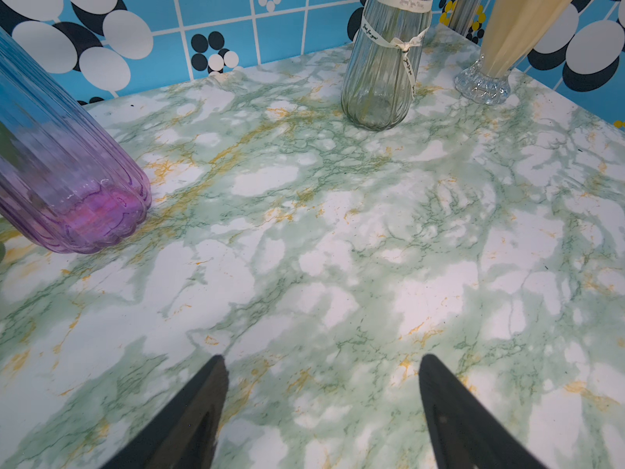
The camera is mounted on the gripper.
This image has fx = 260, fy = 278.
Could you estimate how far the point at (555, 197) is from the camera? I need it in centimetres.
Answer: 33.0 cm.
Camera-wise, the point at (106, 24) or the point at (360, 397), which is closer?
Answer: The point at (360, 397).
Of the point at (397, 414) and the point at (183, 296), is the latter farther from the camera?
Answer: Yes.
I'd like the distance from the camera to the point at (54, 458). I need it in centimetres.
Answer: 19.1 cm.
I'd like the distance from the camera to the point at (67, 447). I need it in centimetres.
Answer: 19.4 cm.
